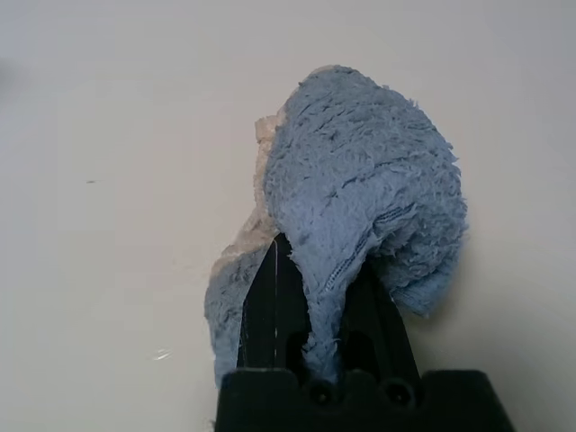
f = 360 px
[request] From where this photo was taken, how far away is the rag at 369,172 in m? Leave out the unit.
[reply] 0.090
[request] Distance of pixel 293,103 from the lens in m? Leave out the unit.
[reply] 0.111
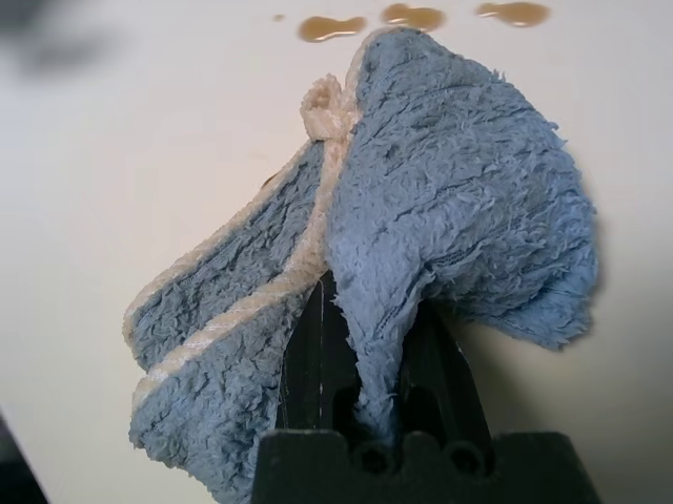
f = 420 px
[request] From where this photo was taken, how far away is pixel 202,65 in m? Leave out the unit.
[reply] 0.194
[request] Distance of the rag at 421,169 from the lens in m? Leave out the unit.
[reply] 0.094
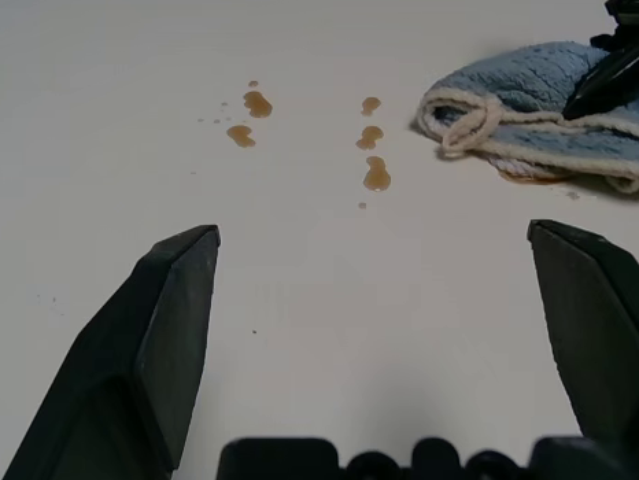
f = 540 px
[request] From where this photo was taken, how far away is the rag at 553,115 in m? Leave out the unit.
[reply] 0.316
[request] Distance of pixel 353,235 from the lens in m? Leave out the unit.
[reply] 0.258
